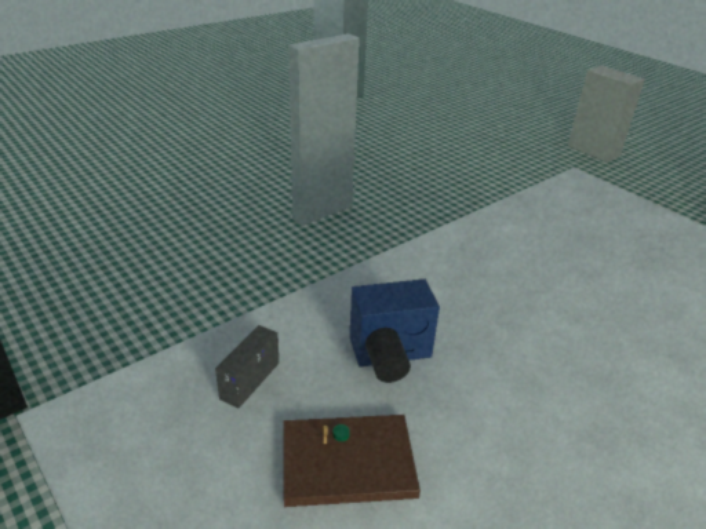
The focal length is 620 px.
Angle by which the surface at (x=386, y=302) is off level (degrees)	0°
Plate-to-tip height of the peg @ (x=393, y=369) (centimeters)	5.1 cm
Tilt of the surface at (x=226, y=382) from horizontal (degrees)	89°
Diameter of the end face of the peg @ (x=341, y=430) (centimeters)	1.8 cm
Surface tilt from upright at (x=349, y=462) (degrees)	90°
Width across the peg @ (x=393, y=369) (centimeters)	4.3 cm
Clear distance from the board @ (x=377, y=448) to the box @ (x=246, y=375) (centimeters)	6.0 cm
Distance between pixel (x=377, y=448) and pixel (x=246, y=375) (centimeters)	17.1 cm
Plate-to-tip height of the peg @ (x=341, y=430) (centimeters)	0.7 cm
